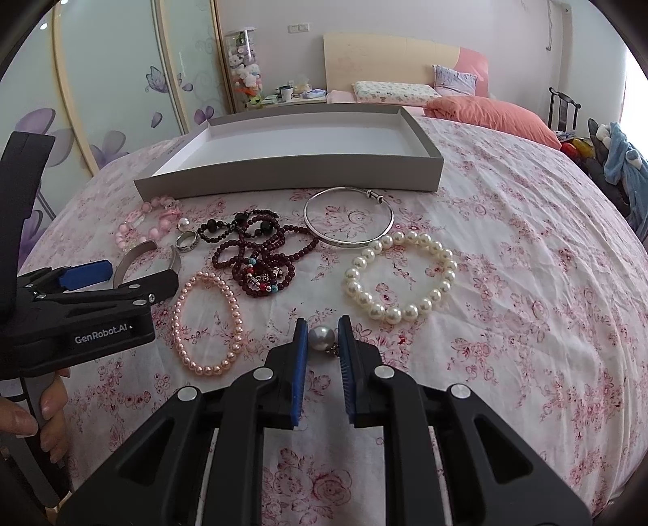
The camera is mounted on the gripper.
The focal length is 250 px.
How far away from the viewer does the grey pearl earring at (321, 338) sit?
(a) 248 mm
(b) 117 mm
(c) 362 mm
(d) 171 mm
(b)
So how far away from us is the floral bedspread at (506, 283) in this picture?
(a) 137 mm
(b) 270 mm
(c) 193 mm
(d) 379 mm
(a)
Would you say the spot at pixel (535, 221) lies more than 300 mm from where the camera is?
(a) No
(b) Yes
(a)
